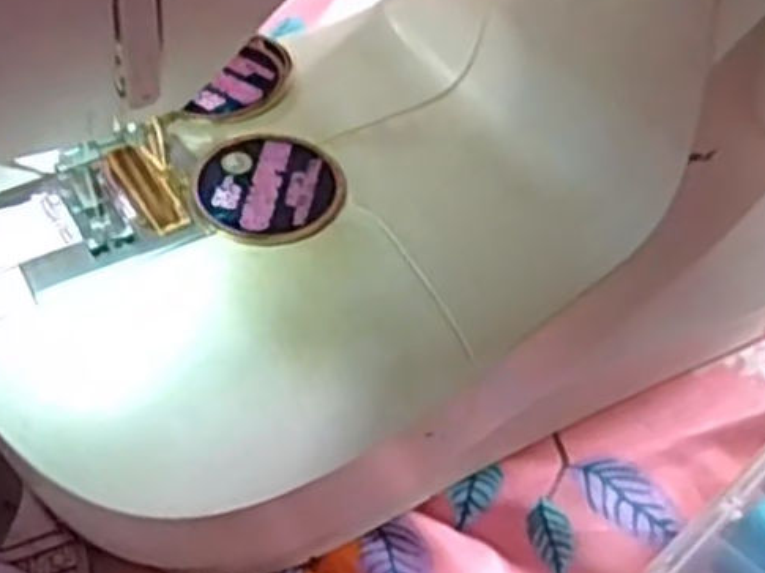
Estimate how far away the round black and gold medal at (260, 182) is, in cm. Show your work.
Edge pixels: (193, 189), (345, 189)
True span ≈ 5.1 cm
Apparent span = 345 − 193 = 152 px
Focal length ≈ 1070 px
Depth = focal length × true span / apparent span = 1070 × 5.1 / 152 = 35.9 cm
